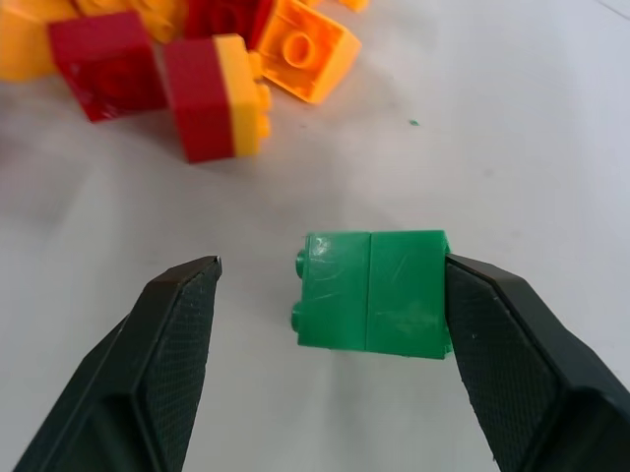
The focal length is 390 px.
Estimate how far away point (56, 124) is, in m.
0.154
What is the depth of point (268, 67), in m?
0.162
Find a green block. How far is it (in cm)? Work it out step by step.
Location: (329, 319)
Edge pixels: (327, 348), (333, 233)
Size in the image = sqrt((333 - 327)^2 + (348 - 233)^2) = 115 px
Physical size ≈ 3.2 cm
Depth = focal length * physical size / size in the image = 390 * 3.2 / 115 = 10.9 cm
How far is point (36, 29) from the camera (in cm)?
14.0
